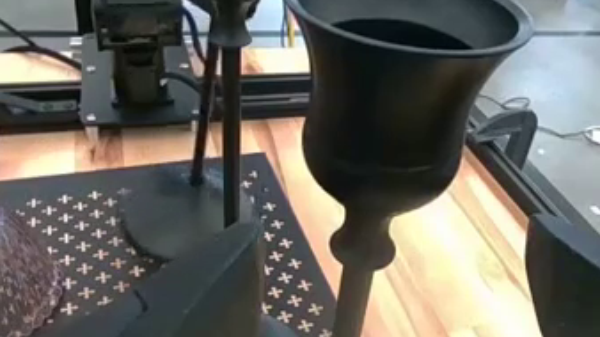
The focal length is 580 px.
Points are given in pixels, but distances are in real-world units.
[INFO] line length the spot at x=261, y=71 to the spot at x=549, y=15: 334.4 centimetres
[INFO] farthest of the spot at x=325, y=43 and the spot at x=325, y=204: The spot at x=325, y=204
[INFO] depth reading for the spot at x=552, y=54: 305.8 centimetres
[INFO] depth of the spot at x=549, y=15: 353.6 centimetres
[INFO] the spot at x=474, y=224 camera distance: 56.8 centimetres
